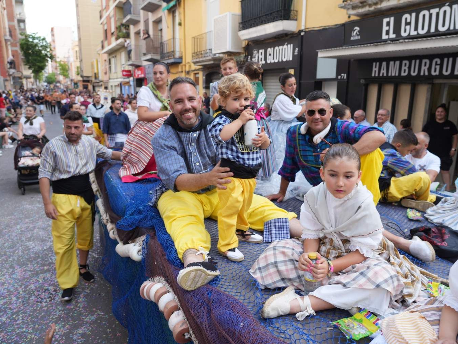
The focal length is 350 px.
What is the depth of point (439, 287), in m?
2.193
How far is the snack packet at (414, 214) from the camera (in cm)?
373.8
